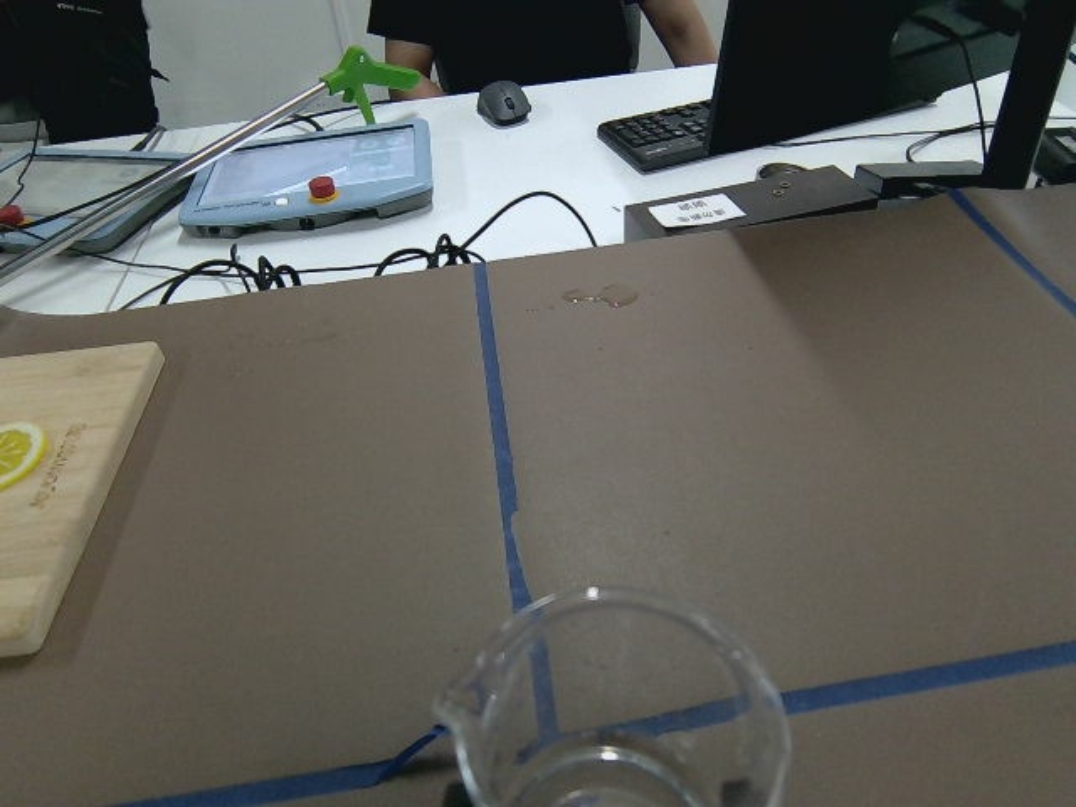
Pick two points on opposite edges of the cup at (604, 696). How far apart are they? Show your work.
Actual size ≈ 14.1 cm
Endpoints: (437, 696), (779, 696)
Size in pixels = 779 − 437 = 342 px
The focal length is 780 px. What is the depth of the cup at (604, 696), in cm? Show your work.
Distance = focal length × actual size / size in pixels = 780 × 14.1 / 342 = 32.2 cm
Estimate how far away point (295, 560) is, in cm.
41.3
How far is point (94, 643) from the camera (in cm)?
38.3
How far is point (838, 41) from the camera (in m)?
0.641
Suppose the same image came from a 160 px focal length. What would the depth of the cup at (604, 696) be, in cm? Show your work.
Distance = focal length × actual size / size in pixels = 160 × 14.1 / 342 = 6.6 cm
